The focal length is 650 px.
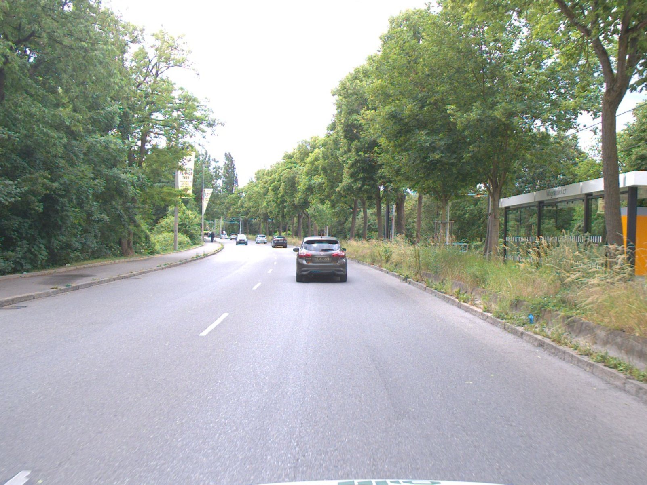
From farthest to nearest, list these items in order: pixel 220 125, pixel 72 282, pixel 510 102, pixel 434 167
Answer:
pixel 220 125 → pixel 72 282 → pixel 434 167 → pixel 510 102

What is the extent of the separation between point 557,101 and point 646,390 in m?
12.2

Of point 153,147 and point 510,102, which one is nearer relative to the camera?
point 510,102

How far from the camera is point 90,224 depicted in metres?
31.1

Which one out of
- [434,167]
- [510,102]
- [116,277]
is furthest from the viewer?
[116,277]

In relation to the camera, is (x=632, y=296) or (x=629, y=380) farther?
(x=632, y=296)

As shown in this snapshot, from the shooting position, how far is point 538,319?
10.7m

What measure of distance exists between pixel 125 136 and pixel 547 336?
2866 centimetres

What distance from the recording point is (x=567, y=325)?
898cm

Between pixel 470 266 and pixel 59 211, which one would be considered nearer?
pixel 470 266

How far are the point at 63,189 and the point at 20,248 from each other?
2.29 meters

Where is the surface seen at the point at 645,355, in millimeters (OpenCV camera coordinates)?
(3545, 1183, 7019)

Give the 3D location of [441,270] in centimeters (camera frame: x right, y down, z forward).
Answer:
(357, 80, 1957)

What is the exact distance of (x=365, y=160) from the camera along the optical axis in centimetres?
3808

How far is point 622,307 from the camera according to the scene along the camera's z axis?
8.10 m

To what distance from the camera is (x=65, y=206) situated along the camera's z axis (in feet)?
74.8

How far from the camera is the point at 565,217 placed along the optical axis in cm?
5261

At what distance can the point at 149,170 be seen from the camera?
124 ft

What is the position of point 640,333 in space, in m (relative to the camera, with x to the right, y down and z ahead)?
(3.70, 1.02, 7.48)

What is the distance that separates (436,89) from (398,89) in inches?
76.8

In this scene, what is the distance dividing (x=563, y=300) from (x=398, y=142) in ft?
35.5

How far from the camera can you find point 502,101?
52.4 feet

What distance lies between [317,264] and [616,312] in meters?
13.9
